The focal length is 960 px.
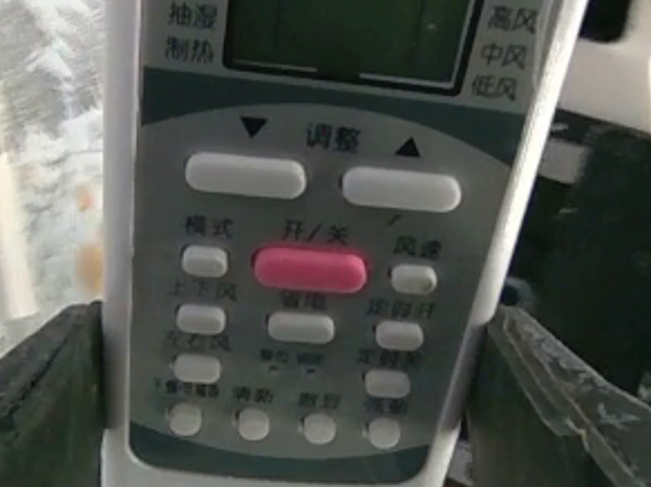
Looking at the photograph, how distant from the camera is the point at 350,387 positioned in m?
0.135

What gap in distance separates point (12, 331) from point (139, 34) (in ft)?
1.797

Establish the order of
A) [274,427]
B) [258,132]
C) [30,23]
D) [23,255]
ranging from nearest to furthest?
1. [258,132]
2. [274,427]
3. [23,255]
4. [30,23]

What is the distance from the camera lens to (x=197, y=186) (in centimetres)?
11.6

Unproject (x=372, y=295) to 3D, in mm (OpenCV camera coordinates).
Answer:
(6, 7, 127)

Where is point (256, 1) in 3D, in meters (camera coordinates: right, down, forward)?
(-0.008, -0.026, 0.103)

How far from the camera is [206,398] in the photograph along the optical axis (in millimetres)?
135

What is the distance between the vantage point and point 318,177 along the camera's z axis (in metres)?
0.117

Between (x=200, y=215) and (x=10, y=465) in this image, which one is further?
(x=200, y=215)

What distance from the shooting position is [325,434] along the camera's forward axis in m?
0.139

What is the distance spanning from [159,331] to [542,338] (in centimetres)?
5.0

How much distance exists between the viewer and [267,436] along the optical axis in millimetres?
138

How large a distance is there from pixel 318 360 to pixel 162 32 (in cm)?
5.1

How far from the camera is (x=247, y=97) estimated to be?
110mm

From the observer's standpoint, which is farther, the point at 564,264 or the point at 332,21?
the point at 564,264

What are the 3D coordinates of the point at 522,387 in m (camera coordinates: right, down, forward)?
(0.022, 0.016, 0.111)

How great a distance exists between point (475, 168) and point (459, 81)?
0.039 ft

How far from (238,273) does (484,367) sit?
35 millimetres

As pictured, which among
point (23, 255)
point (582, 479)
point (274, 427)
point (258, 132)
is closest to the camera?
point (582, 479)

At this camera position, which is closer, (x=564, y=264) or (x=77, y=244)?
(x=564, y=264)

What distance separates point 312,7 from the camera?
104mm

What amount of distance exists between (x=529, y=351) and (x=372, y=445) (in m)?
0.031

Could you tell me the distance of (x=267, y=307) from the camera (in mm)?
127
